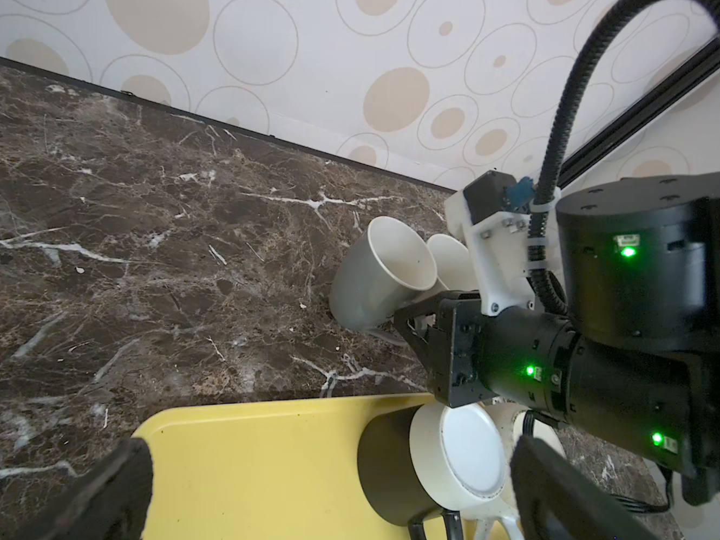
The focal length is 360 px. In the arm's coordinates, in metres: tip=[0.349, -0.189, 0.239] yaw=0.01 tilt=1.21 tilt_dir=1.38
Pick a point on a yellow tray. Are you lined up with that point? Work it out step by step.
Yellow tray: at (260, 507)
Going straight down, the gripper lands at: (174, 536)
Offset right in the picture ≈ 0.059 m
Offset up in the picture ≈ 0.018 m
Picture right, in the arm's axes = (cos(yaw), sin(yaw)) = (cos(0.01), sin(0.01)) = (1.000, 0.010)
Picture up, in the arm's axes = (-sin(yaw), cos(yaw)) = (-0.010, 1.000)
Move = offset right · picture right + offset up · picture up = 0.059 · (1.000, 0.010) + 0.018 · (-0.010, 1.000) = (0.059, 0.019) m
New position = tip + move = (0.349, -0.189) + (0.059, 0.019) = (0.408, -0.170) m
Length of the move = √(0.059² + 0.019²) = 0.062 m
Lined up (within 0.02 m)? 0.062 ≥ 0.02, so no
